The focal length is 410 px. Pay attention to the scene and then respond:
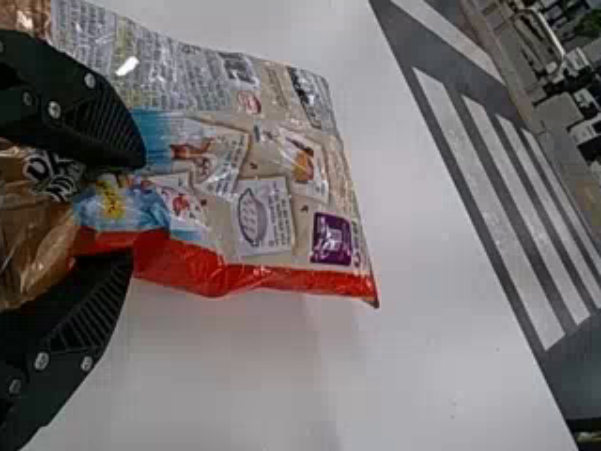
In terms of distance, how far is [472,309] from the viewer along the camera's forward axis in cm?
42.6

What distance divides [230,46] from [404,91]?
0.31 metres

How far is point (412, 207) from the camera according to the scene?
1.414 feet

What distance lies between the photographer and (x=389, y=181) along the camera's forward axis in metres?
0.42

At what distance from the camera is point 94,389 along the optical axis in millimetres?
165

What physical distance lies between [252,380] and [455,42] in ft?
17.92

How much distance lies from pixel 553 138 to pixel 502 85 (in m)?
1.28

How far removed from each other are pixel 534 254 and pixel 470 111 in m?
1.44

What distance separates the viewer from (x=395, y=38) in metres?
3.30

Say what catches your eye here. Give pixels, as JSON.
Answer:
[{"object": "snack bag", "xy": [246, 177]}]

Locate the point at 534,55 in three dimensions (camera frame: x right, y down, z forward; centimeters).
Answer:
(495.0, -362.1, 892.2)

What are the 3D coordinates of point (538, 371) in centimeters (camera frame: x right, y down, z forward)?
(26.7, 16.4, 47.5)

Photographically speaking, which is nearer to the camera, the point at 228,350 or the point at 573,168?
the point at 228,350

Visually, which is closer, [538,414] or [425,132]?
[538,414]

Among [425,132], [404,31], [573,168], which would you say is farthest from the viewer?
[573,168]

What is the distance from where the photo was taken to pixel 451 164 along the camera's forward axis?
295.5 cm

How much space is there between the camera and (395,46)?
3.22 meters

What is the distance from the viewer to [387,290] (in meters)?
0.33
